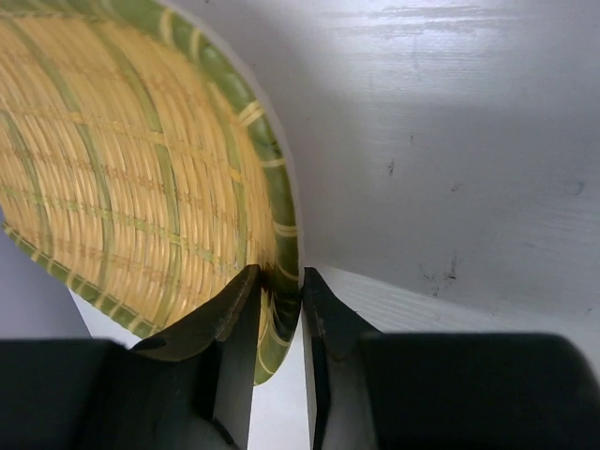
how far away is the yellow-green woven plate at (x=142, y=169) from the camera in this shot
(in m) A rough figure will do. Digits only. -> 0.17
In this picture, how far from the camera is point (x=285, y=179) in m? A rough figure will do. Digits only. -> 0.12
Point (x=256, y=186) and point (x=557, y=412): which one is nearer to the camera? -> point (x=557, y=412)
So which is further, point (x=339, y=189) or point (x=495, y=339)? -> point (x=339, y=189)
